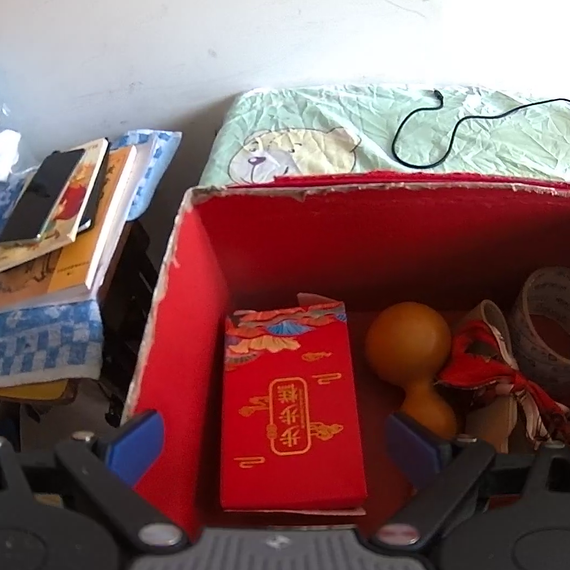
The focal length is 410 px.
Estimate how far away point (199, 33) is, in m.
0.478
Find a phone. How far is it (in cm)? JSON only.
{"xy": [30, 215], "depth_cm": 41.9}
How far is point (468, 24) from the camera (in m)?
0.421
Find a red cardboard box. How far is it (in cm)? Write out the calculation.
Location: (290, 421)
Edges: (222, 414), (355, 404)
Size in pixels = sqrt((355 - 222)^2 + (414 - 404)^2) = 133 px
Actual size: about 7.9 cm
Distance from the camera = focal length * actual size / size in pixels = 410 * 7.9 / 133 = 24.4 cm
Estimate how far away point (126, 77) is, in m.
0.537
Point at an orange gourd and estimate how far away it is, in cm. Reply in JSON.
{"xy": [409, 337], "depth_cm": 23.9}
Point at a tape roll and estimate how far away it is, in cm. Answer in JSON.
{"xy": [563, 296], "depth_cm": 26.1}
